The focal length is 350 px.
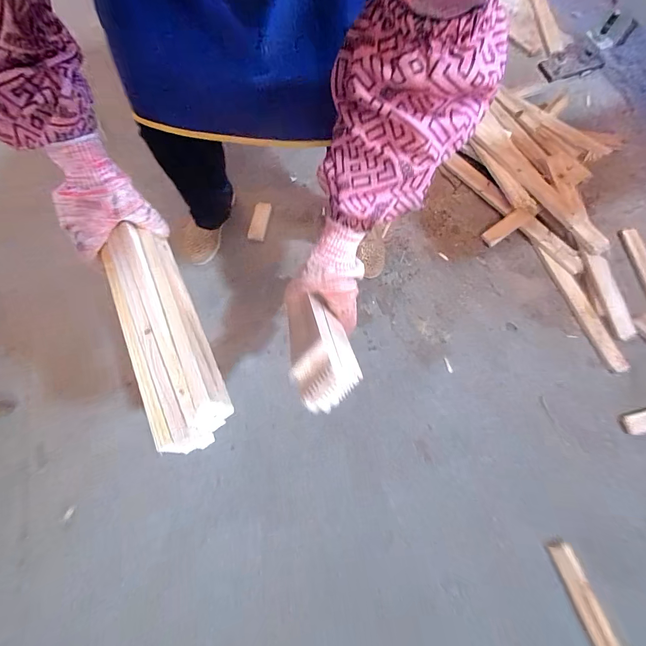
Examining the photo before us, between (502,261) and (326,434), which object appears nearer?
(326,434)

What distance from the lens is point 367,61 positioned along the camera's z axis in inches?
11.15

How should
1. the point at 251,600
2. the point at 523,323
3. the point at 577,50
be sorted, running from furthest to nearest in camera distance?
the point at 577,50
the point at 523,323
the point at 251,600

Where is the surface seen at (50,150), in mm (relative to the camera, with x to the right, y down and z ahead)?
(-292, -185, 377)

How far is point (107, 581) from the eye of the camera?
0.66 metres

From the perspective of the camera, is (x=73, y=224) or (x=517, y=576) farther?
(x=517, y=576)

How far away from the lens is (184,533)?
0.70 meters

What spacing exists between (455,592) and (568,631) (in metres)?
0.22

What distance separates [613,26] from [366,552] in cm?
146.2

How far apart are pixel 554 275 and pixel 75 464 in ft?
3.90

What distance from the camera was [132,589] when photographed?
2.126ft

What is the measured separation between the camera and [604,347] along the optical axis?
82.6 centimetres

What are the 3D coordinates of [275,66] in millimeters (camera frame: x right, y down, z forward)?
(-60, -324, 443)

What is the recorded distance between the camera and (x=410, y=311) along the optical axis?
2.795 ft

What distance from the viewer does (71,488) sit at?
0.73 meters

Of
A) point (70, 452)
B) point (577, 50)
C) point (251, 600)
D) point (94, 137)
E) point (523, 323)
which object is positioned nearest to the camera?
point (94, 137)

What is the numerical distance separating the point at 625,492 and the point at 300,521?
2.278 ft

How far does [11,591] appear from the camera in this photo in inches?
26.01

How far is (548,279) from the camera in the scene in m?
0.88

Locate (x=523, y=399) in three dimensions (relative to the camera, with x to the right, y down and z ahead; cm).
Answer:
(46.2, 17.8, 81.2)

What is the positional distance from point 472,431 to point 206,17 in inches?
32.86

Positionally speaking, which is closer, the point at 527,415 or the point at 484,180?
the point at 527,415

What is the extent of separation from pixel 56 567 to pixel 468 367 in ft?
3.12
